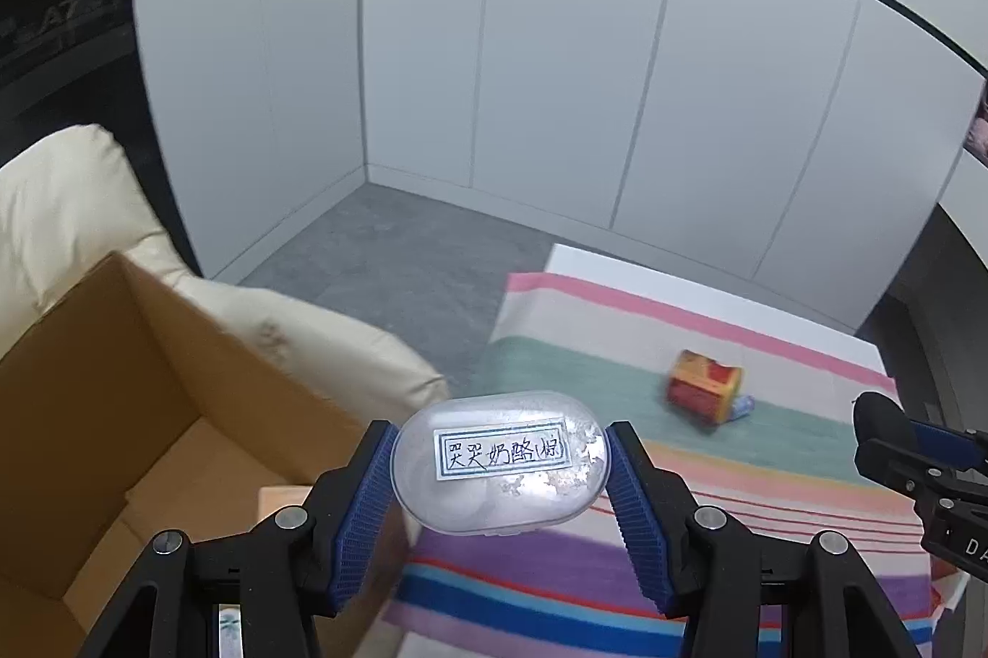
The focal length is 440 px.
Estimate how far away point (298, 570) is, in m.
0.063
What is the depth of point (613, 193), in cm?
121.1
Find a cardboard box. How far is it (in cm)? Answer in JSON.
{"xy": [124, 422], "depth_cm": 28.5}
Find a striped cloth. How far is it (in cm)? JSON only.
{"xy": [554, 599], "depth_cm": 28.0}
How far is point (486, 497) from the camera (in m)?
0.102
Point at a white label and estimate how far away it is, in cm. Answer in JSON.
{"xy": [514, 448], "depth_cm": 10.4}
